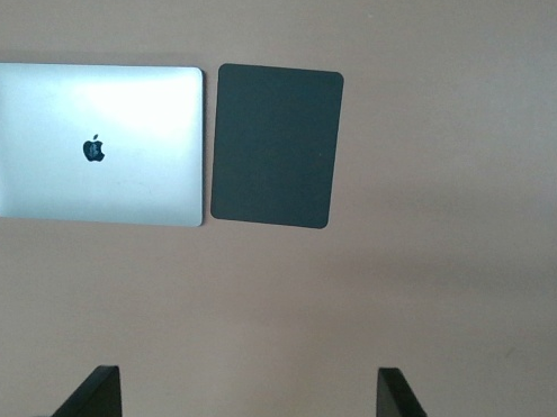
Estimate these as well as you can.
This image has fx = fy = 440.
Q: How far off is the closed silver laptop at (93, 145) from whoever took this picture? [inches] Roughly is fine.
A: It's about 23in away.
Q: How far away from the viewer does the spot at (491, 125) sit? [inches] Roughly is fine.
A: Depth: 22in.
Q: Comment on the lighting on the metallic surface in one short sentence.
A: A bright, soft glare washes over the upper part of the metallic surface.
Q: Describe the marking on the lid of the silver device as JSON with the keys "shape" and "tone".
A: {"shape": "apple with a bite taken out", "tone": "dark"}
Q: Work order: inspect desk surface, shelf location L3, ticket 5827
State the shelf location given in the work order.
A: L3
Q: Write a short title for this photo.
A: Tabletop seen from above
